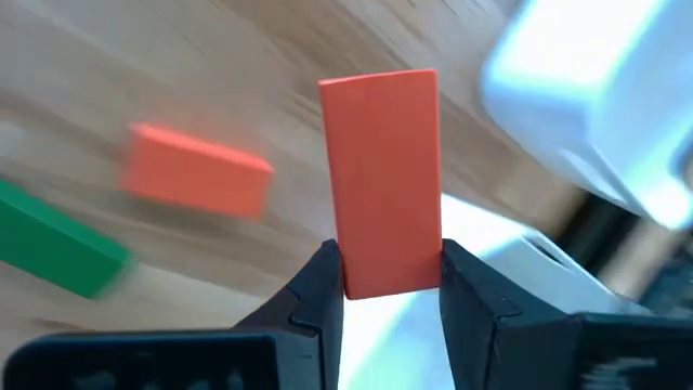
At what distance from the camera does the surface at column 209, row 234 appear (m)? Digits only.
0.189

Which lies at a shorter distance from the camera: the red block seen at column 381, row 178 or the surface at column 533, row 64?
red block seen at column 381, row 178

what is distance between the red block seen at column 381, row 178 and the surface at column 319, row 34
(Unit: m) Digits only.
0.116

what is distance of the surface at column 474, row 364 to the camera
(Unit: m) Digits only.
0.075

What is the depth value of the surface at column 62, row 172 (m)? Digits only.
0.155

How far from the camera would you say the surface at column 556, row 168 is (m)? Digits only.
0.243

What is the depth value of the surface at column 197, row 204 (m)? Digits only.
0.169

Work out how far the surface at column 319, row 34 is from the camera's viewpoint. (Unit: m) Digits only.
0.175

